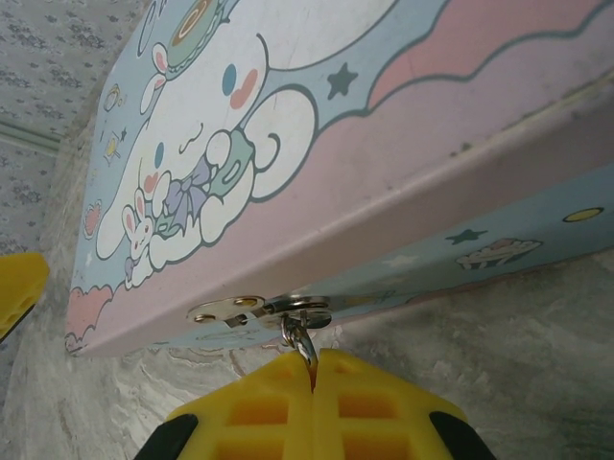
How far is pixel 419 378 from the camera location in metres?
0.12

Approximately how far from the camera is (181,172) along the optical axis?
94mm

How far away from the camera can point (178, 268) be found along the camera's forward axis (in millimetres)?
85

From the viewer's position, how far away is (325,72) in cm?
6.2

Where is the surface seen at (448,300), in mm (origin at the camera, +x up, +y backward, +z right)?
(-22, -114, 43)

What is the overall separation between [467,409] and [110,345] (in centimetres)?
10.7

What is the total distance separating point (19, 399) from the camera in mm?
510

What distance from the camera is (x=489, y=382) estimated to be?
10.0 cm

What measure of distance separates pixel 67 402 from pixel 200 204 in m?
0.39

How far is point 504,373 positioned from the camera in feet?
0.32

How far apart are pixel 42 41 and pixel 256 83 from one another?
25.09 inches

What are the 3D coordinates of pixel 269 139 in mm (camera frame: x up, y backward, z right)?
(17, -70, -7)

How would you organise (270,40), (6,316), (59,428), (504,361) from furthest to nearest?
(59,428), (6,316), (504,361), (270,40)

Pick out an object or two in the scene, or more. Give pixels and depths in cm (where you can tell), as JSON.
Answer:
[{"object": "hasp", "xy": [258, 309]}, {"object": "padlock", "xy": [299, 336], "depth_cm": 9.3}]

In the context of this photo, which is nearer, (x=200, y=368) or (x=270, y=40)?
(x=270, y=40)

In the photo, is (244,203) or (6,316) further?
(6,316)

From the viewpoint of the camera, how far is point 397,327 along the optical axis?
125 mm

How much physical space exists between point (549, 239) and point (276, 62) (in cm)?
6.6
